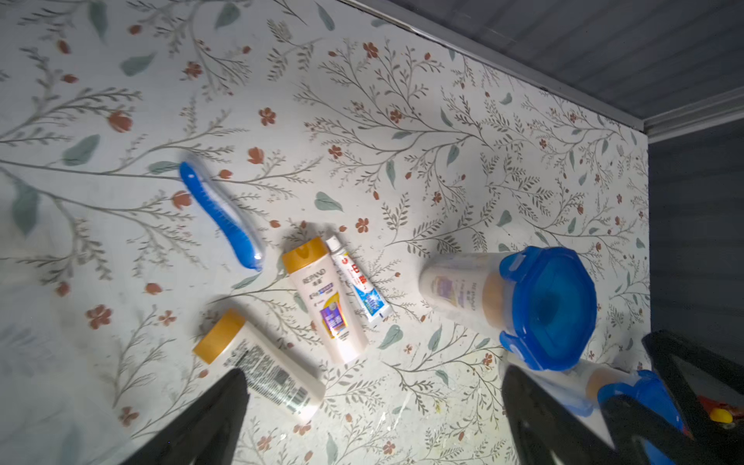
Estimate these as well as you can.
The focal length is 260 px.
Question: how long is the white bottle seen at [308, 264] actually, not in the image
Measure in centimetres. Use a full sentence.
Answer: Along its longest axis, the white bottle seen at [308, 264] measures 11.8 cm.

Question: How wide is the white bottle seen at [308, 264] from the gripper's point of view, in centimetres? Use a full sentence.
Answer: To grasp the white bottle seen at [308, 264], the gripper must open about 3.7 cm.

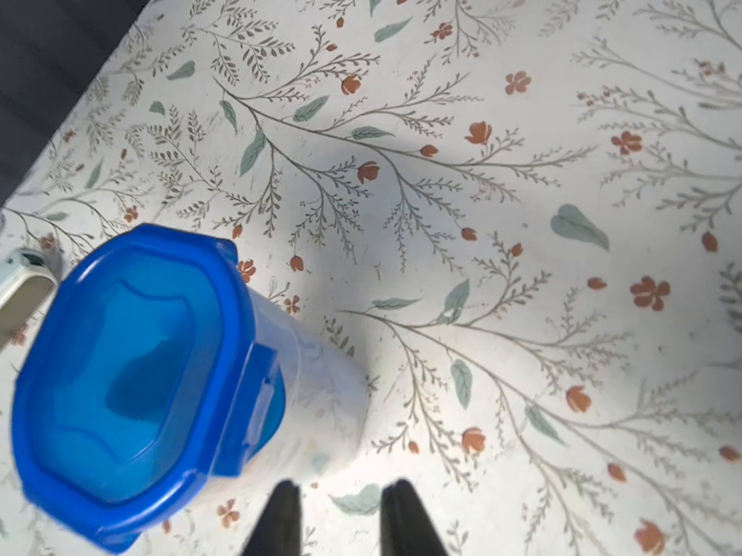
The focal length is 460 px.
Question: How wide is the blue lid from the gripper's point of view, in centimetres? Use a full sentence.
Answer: To grasp the blue lid, the gripper must open about 8.3 cm.

